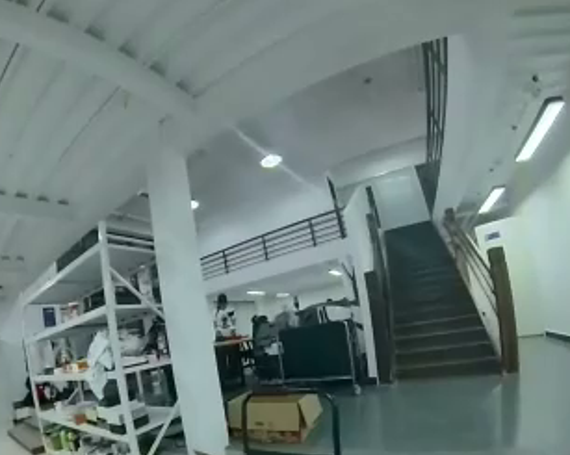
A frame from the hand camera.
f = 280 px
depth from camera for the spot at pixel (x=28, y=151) 1.904 m.
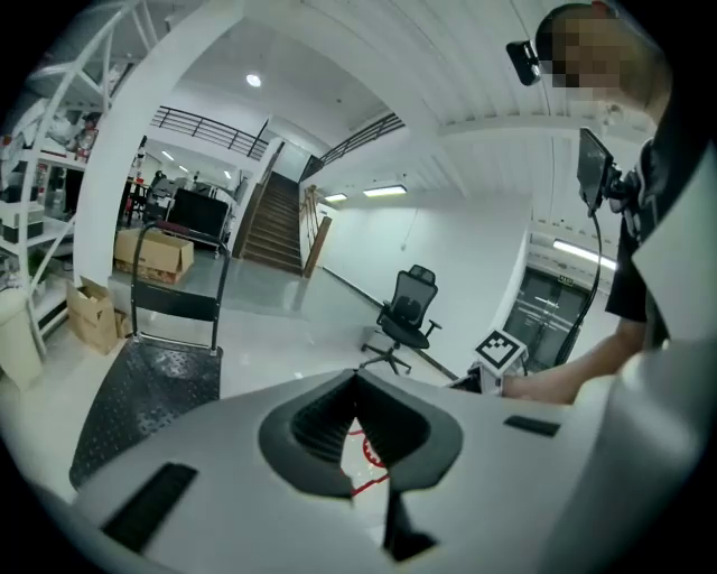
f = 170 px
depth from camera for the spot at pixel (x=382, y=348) 2.247 m.
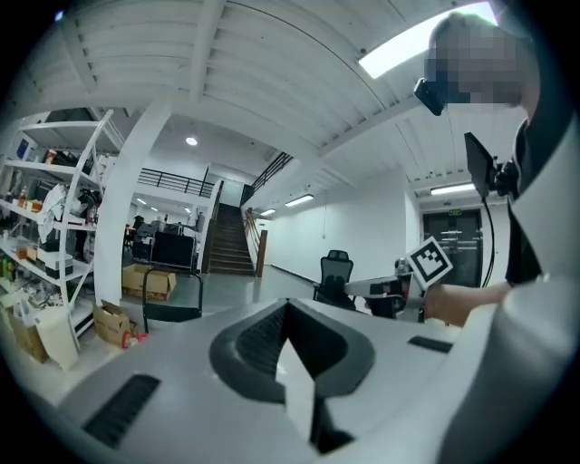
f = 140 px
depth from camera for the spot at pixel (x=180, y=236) 2.307 m.
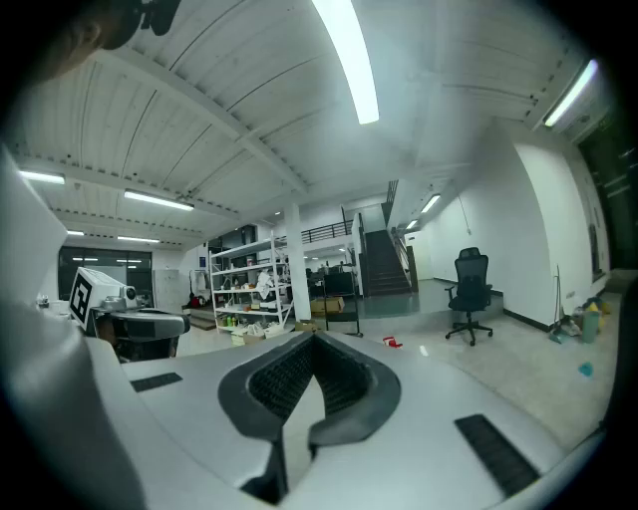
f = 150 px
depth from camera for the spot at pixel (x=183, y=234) 3.830 m.
